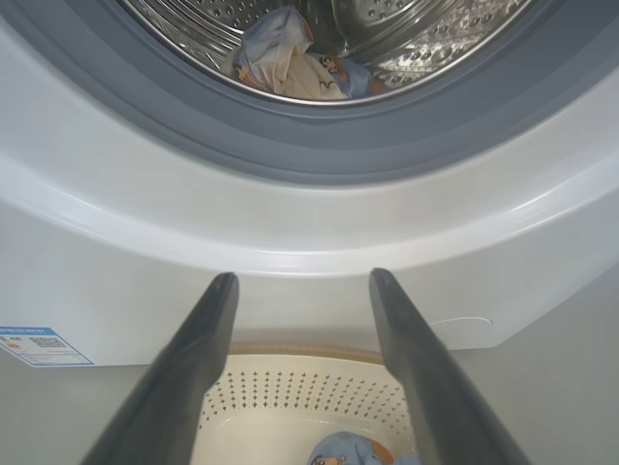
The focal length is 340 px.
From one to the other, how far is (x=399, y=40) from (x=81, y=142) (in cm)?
44.9

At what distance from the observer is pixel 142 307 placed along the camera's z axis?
0.295 m

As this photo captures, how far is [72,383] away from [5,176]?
1.020 feet

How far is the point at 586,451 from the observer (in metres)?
0.416

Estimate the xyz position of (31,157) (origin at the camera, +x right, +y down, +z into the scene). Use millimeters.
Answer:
(-154, -41, 183)

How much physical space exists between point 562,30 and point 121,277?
1.082 ft

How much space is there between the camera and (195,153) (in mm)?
197

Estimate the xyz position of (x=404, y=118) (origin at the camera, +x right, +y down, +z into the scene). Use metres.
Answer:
(0.066, -0.079, 0.232)

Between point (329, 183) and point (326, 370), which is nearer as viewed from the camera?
point (329, 183)

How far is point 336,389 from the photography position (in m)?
0.362

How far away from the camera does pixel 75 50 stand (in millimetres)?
146

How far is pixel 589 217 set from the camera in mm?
255

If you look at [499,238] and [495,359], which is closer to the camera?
[499,238]

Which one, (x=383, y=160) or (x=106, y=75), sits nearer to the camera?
(x=106, y=75)

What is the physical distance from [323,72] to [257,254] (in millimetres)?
215

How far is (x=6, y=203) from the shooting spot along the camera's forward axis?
0.614ft

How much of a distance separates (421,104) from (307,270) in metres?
0.150

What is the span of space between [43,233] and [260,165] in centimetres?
14.2

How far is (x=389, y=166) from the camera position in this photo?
0.220m

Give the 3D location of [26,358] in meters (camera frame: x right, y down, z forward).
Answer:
(-0.304, 0.135, 0.361)

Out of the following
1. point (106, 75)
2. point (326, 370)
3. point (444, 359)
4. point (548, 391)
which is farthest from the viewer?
point (548, 391)

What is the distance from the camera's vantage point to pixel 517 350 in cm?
48.9

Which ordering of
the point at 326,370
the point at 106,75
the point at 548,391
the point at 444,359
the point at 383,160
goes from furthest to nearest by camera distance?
the point at 548,391
the point at 326,370
the point at 383,160
the point at 106,75
the point at 444,359
